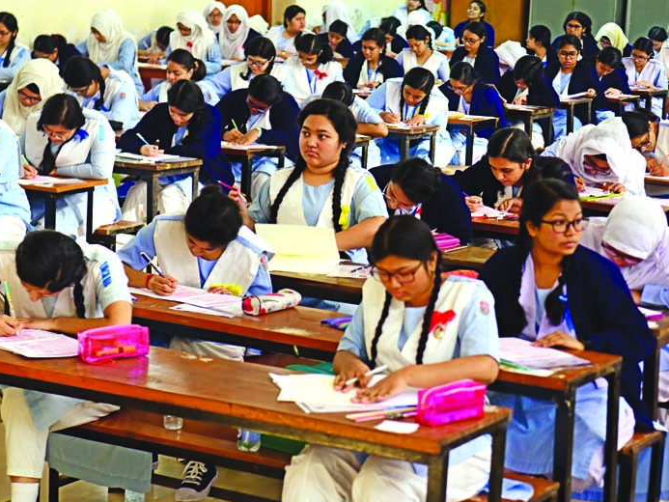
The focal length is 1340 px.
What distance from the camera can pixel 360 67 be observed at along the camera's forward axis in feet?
39.2

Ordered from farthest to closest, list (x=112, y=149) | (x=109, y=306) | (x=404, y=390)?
(x=112, y=149) > (x=109, y=306) > (x=404, y=390)

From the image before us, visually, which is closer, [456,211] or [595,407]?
[595,407]

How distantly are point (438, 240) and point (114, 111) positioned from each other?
3.99 metres

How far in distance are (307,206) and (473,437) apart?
2.17 meters

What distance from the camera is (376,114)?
8522 millimetres

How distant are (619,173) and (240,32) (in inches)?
371

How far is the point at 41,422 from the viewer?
10.8 feet

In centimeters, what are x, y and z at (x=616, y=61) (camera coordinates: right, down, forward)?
(250, -168, 1185)

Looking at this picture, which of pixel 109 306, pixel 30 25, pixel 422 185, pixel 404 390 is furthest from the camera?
pixel 30 25

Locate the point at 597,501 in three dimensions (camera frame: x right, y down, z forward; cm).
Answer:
(68, 65, 344)

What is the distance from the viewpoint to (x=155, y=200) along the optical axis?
6.65 meters

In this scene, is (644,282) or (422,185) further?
(422,185)

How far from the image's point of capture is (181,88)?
6994 mm

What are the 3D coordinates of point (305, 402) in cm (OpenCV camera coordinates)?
(-6, 31, 277)

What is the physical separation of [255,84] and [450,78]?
8.39ft

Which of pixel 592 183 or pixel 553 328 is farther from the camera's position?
pixel 592 183

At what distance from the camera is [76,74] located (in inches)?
293

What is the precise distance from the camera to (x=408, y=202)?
4.92m

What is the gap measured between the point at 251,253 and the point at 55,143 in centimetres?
256

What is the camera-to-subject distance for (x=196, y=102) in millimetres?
7030

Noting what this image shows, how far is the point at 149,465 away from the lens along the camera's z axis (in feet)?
11.5

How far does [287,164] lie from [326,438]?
587 cm
